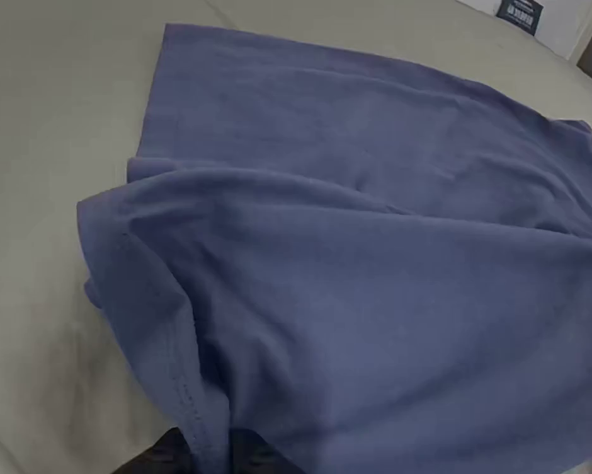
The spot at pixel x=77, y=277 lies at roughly 13.3 centimetres from the camera.
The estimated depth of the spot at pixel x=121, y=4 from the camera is 30.7 centimetres.
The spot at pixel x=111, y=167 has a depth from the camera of 16.8 centimetres.
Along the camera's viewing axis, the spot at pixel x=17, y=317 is 11.6 centimetres out.
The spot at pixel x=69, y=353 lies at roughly 11.8 centimetres from the camera.
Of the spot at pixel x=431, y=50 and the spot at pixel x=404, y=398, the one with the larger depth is the spot at pixel x=431, y=50.
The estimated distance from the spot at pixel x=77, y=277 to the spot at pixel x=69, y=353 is 3.4 centimetres.
